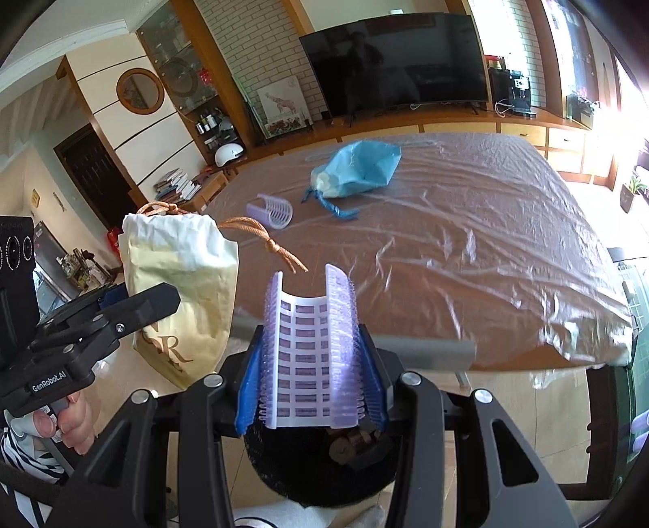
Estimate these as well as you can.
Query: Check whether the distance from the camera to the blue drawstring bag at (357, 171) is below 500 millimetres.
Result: Yes.
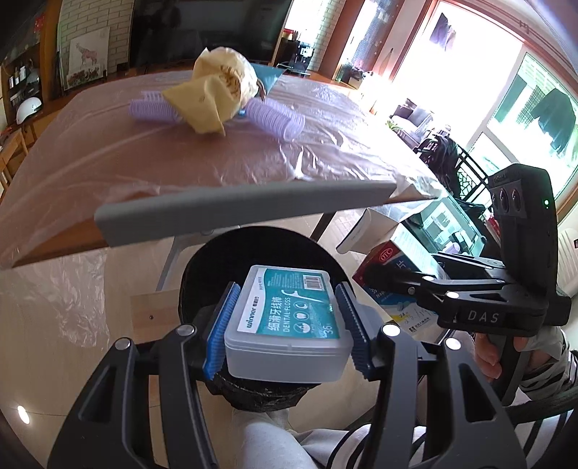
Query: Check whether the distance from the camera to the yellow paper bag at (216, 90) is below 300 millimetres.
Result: Yes.
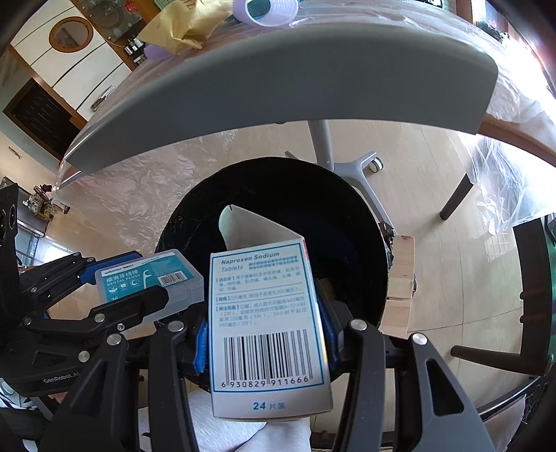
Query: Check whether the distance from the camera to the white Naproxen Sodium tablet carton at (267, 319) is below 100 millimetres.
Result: Yes.
